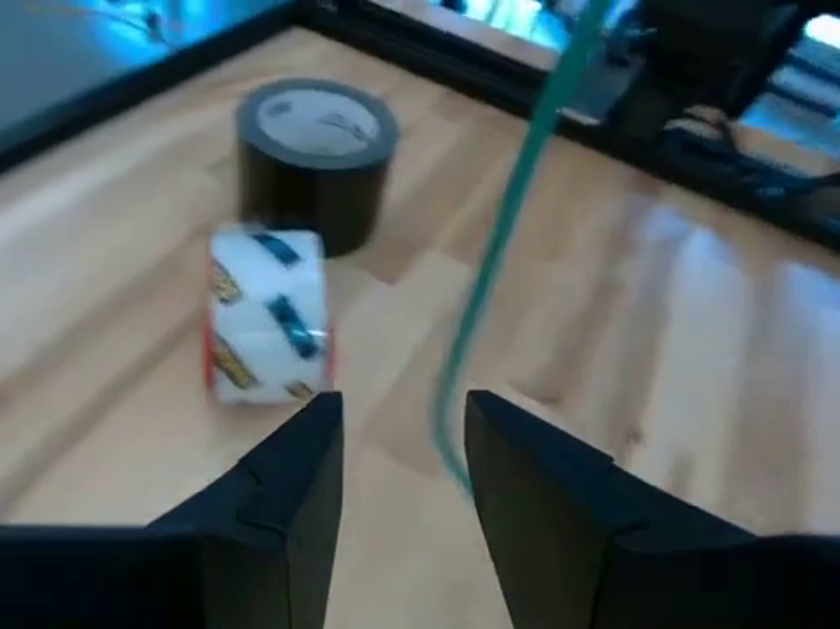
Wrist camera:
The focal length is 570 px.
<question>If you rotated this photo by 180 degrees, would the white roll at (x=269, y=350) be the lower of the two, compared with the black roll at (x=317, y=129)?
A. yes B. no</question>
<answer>B. no</answer>
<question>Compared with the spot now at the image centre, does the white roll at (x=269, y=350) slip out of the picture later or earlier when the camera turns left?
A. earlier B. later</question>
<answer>B. later</answer>
